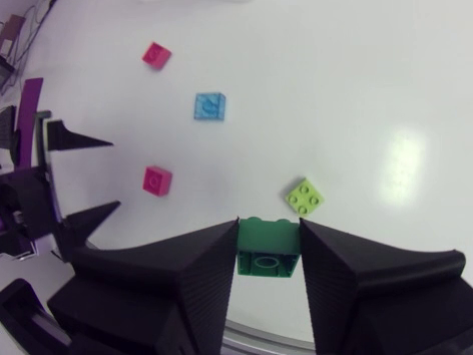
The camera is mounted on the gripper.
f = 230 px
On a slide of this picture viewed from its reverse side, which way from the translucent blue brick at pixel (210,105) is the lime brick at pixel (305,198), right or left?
Left
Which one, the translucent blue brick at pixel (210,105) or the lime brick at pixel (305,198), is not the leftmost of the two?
The lime brick
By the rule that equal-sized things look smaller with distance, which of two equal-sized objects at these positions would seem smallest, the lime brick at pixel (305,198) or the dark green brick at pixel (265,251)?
The lime brick
